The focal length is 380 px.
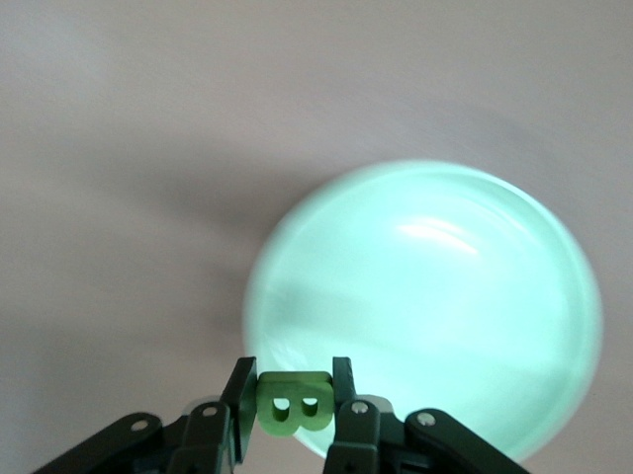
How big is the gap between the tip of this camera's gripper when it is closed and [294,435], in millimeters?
128

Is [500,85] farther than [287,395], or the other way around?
[500,85]

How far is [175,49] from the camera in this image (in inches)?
8.95

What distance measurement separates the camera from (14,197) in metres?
0.246

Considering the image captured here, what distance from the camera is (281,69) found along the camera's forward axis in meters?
0.226

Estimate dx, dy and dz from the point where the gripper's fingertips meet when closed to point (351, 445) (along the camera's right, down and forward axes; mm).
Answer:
(19, -9, -71)

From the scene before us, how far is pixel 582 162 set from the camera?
0.226 m

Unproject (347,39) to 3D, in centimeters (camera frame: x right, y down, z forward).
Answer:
(1.7, -11.6, 22.2)

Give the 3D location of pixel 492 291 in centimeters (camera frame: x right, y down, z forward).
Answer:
(10.8, 3.3, 23.8)

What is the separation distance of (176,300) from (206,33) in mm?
168

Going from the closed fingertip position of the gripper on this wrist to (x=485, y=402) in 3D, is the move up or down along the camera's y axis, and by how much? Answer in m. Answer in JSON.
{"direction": "down", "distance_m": 0.047}

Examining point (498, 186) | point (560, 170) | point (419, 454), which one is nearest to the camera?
point (419, 454)

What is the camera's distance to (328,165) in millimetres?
234

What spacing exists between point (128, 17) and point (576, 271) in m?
0.298

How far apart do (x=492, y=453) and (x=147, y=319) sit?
0.227m

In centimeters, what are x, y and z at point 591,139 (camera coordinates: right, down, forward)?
(16.1, -5.8, 22.3)

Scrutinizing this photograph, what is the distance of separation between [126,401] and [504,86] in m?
0.321

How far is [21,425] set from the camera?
0.899ft

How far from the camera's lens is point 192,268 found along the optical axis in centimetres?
24.9

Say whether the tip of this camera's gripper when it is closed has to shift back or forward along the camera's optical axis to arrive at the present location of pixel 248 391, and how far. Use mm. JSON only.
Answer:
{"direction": "back", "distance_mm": 25}

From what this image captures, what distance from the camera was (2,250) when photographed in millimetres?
253

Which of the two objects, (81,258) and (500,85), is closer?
(500,85)

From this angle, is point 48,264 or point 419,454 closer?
point 419,454

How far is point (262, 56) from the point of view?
0.740 feet

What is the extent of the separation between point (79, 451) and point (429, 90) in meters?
0.229

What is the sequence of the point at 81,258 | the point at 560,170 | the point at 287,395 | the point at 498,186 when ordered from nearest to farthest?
the point at 287,395 < the point at 498,186 < the point at 560,170 < the point at 81,258

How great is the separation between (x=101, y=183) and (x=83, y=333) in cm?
10.4
